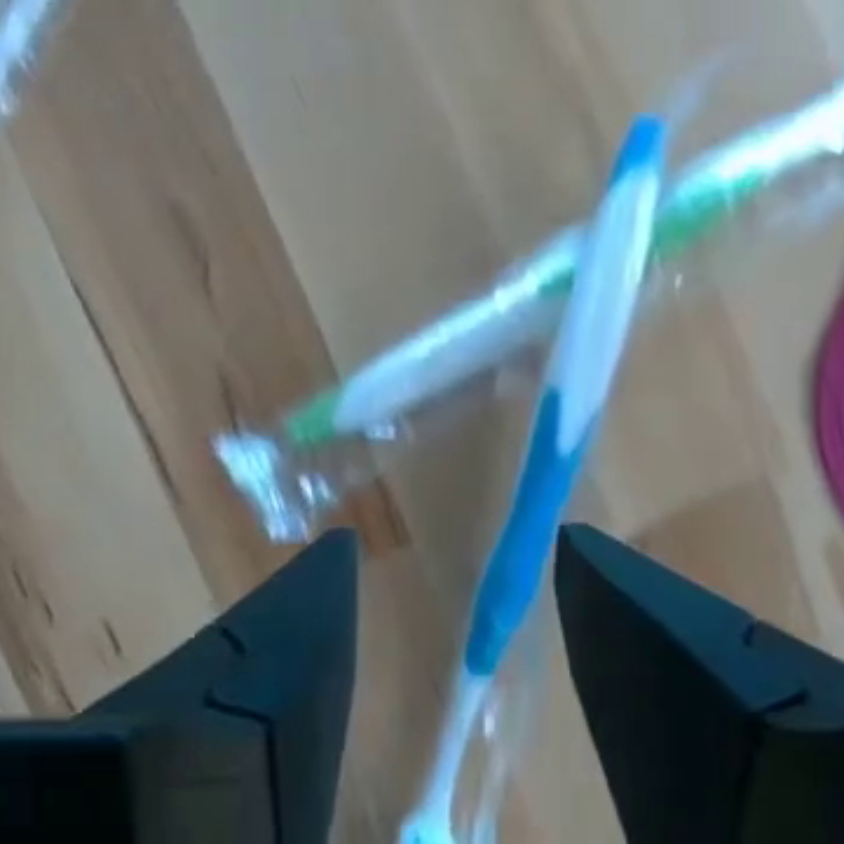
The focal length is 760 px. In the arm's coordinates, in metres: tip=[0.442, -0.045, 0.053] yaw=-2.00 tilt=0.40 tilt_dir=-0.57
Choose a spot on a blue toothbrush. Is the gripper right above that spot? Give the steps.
Blue toothbrush: at (554, 446)
Where the gripper would land: (430, 513)
Error right in the picture ≈ 0.022 m
Error up in the picture ≈ 0.015 m
Picture right, in the arm's axes = (cos(yaw), sin(yaw)) = (cos(-2.00), sin(-2.00)) = (-0.416, -0.909)
Picture up, in the arm's axes = (-sin(yaw), cos(yaw)) = (0.909, -0.416)
Move = error right * picture right + error up * picture up = 0.022 * (-0.416, -0.909) + 0.015 * (0.909, -0.416) = (0.004, -0.026) m
New position = tip + move = (0.442, -0.045) + (0.004, -0.026) = (0.446, -0.071) m
Length of the move = sqrt(0.004^2 + (-0.026)^2) = 0.026 m
Lined up (within 0.02 m)? 0.026 >= 0.02, so no
